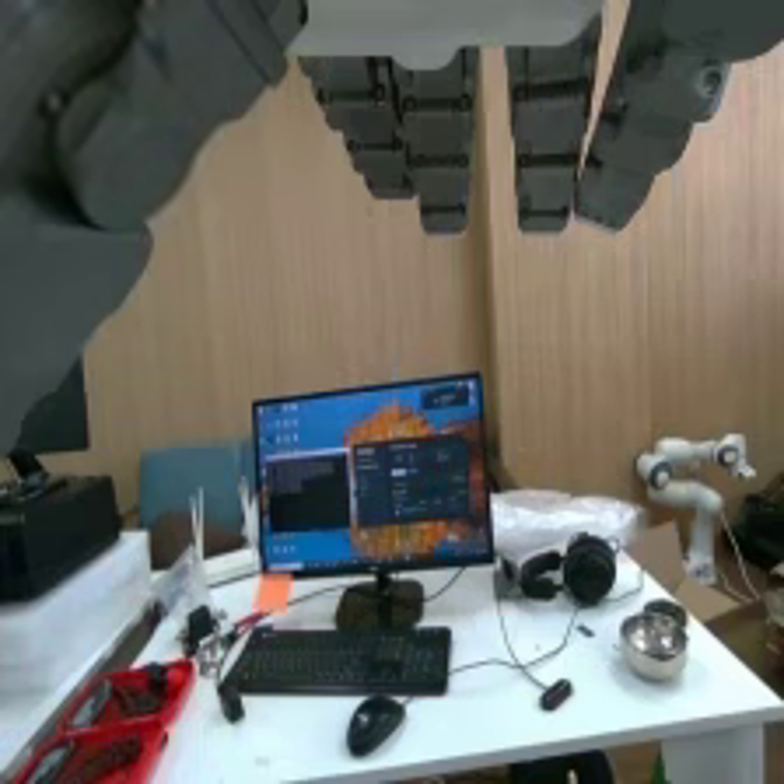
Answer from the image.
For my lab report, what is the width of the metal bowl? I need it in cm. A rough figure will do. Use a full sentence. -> To fit around the metal bowl, the fingers should spread 11 cm.
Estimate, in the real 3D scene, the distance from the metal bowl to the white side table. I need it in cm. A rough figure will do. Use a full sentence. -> The vector from the metal bowl to the white side table has a length of 28 cm.
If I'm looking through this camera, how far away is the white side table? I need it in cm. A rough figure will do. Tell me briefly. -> The depth of the white side table is 76 cm.
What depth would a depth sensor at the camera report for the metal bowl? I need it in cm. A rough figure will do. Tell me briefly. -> The camera depth at the metal bowl is 84 cm.
